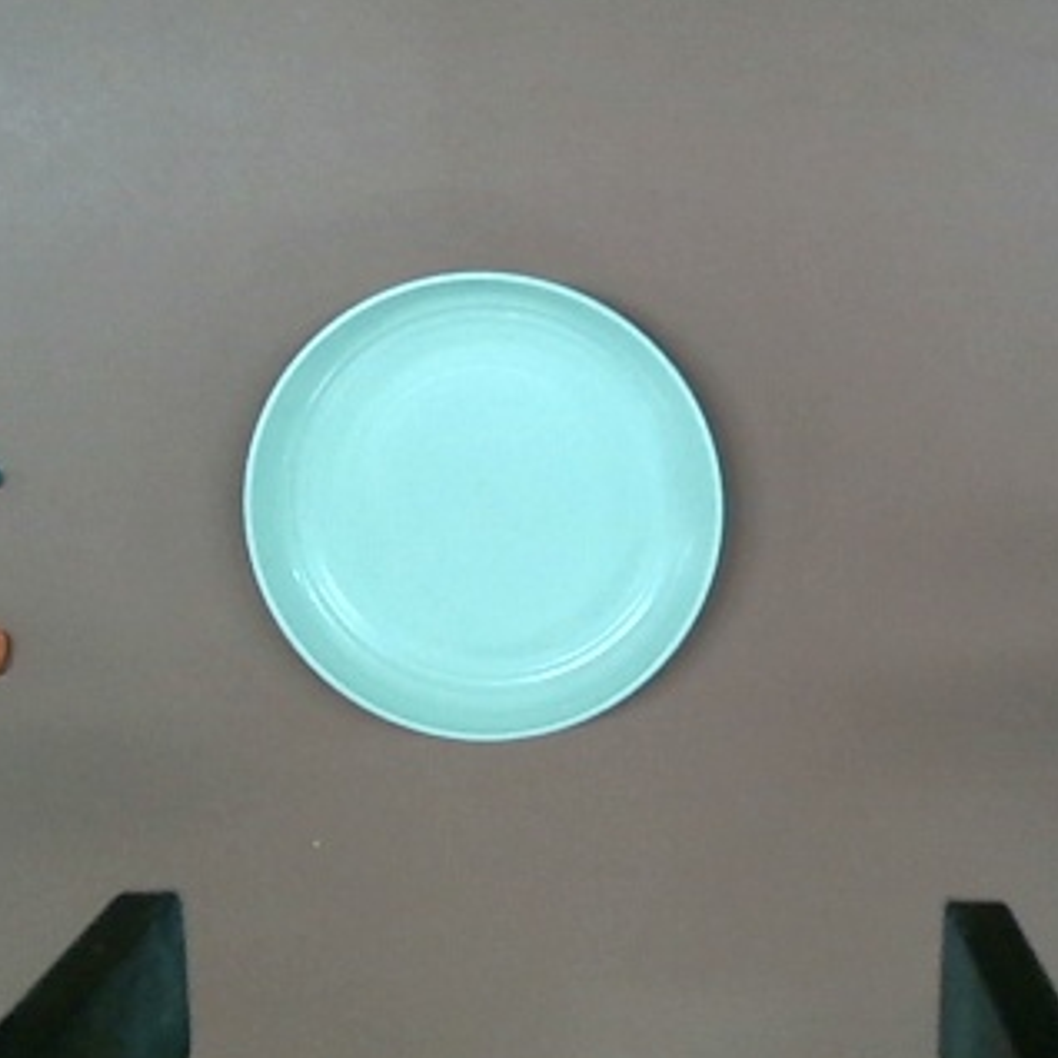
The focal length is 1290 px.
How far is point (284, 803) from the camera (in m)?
0.582
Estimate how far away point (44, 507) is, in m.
0.562
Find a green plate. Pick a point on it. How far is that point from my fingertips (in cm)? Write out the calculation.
Where the fingertips would meet: pixel (575, 929), depth ≈ 16.4 cm
Green plate: pixel (487, 507), depth ≈ 55.7 cm
Forward = object depth - fingertip depth = 55.7 - 16.4 = 39.3 cm
Right of the fingertips ≈ -6.4 cm
Down from the fingertips ≈ -4.0 cm
Distance = √(forward² + right² + down²) = √(39.3² + (-6.4)² + (-4.0)²) = 40.0 cm
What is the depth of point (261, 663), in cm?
57.2
